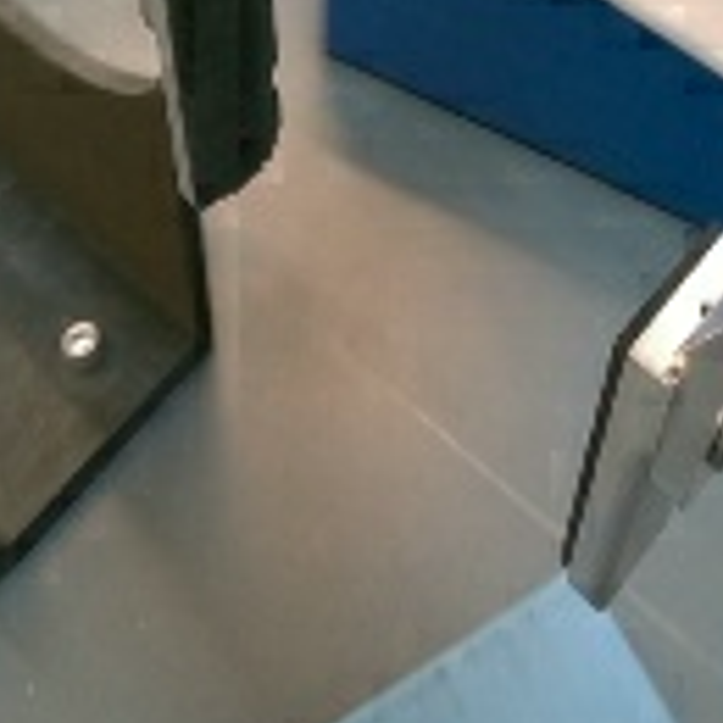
In terms of distance to the camera, between the surface at column 469, row 375 and the surface at column 325, row 670 the larger belongs to the surface at column 469, row 375.
In terms of distance to the camera, between the surface at column 597, row 586 and the surface at column 264, row 264 the larger belongs to the surface at column 264, row 264.
In terms of distance to the camera, between the surface at column 19, row 581 and the surface at column 80, row 269 the larger belongs to the surface at column 80, row 269.
Judging by eye, the surface at column 564, row 241 is 29.6 cm from the camera.
The distance separating the surface at column 597, row 586 and the surface at column 80, row 269 is roughly 19.2 cm.
